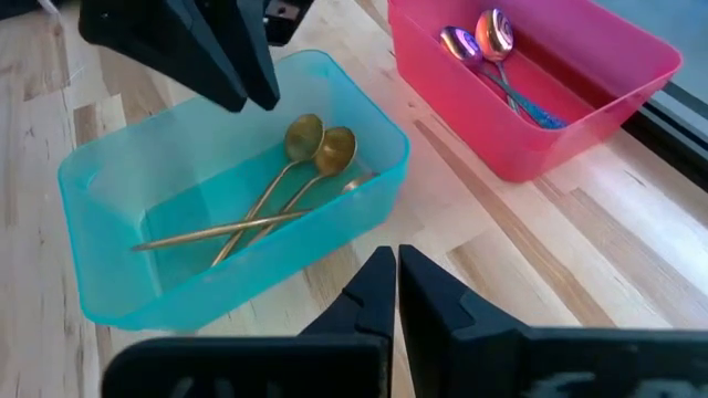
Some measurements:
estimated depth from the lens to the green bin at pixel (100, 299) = 7.0 in.
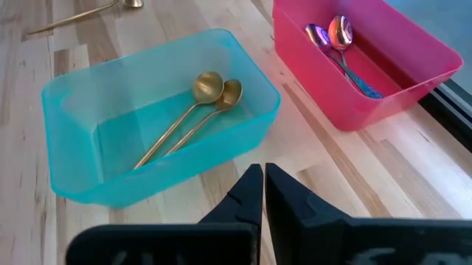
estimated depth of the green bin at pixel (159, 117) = 10.9 in.
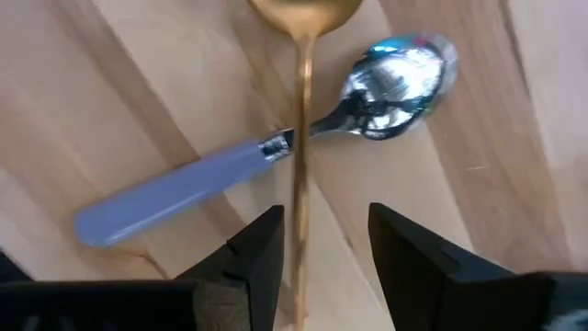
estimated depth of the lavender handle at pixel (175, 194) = 4.5 in.
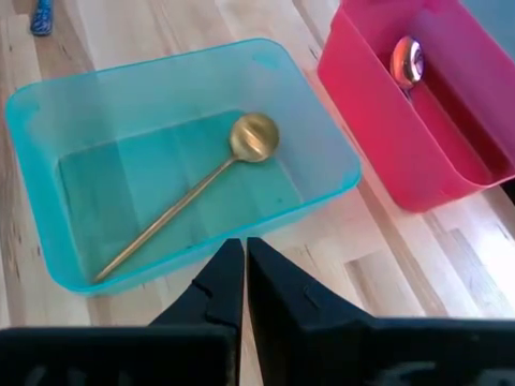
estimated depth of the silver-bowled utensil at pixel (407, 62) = 13.5 in.
